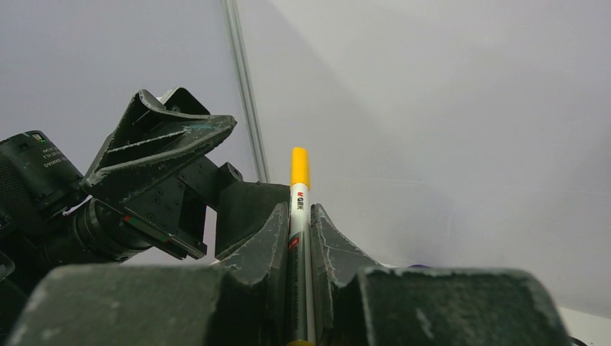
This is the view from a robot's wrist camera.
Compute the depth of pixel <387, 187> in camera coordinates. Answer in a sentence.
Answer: Pixel <387, 187> sits 78.2 cm from the camera.
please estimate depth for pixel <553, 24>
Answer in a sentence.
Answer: The camera sees pixel <553, 24> at a depth of 50.9 cm.
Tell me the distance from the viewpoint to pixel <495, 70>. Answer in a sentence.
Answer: The camera sees pixel <495, 70> at a depth of 57.7 cm.
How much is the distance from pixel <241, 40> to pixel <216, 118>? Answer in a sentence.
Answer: Between pixel <241, 40> and pixel <216, 118>, the distance is 86.3 cm.
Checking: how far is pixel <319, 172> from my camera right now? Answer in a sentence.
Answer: Pixel <319, 172> is at a depth of 90.0 cm.
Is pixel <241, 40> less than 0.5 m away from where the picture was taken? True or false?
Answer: False
